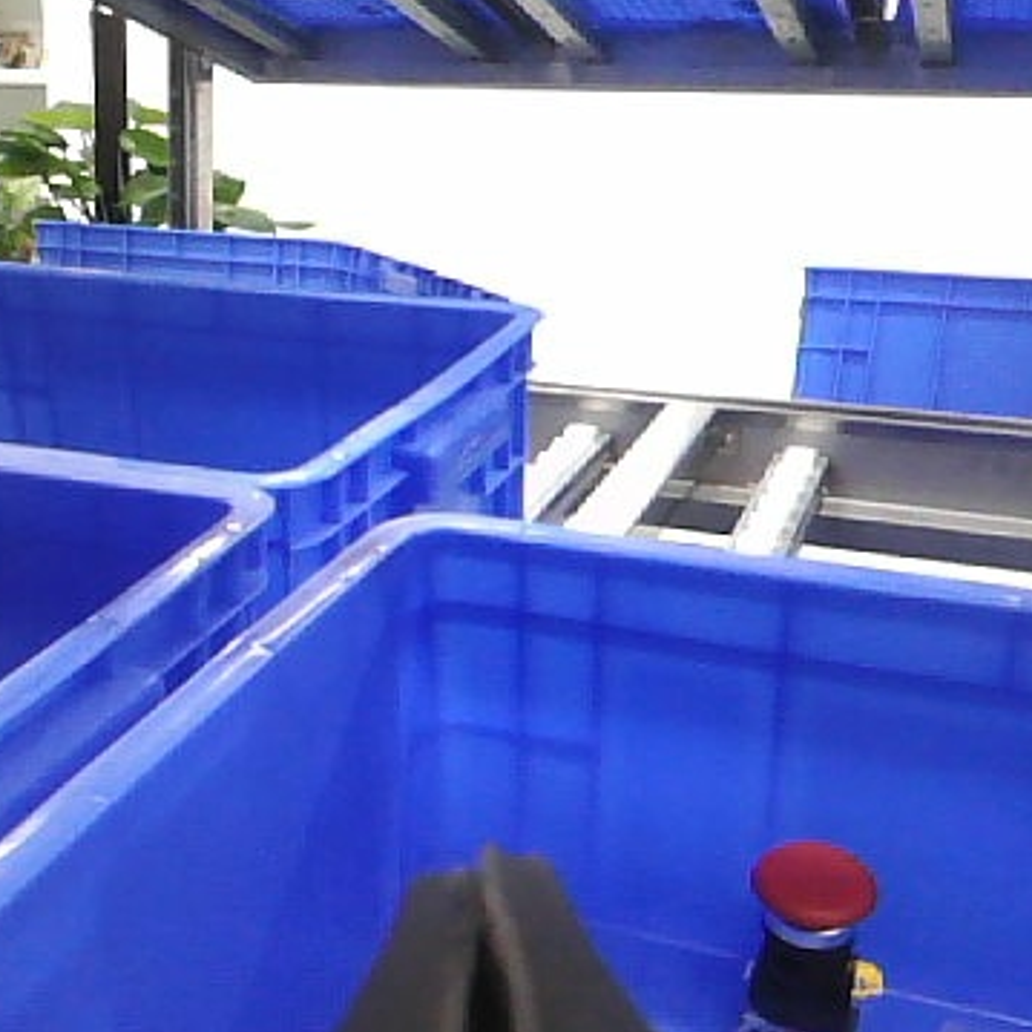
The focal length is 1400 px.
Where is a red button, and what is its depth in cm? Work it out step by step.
Location: (817, 883)
Opposite edges: (751, 885), (875, 885)
Apparent size = 875 - 751 = 124 px
Physical size ≈ 3.7 cm
Depth = focal length · physical size / apparent size = 1400 · 3.7 / 124 = 41.8 cm
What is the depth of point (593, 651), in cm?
47.0
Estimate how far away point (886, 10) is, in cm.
122.1
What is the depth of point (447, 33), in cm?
130.7
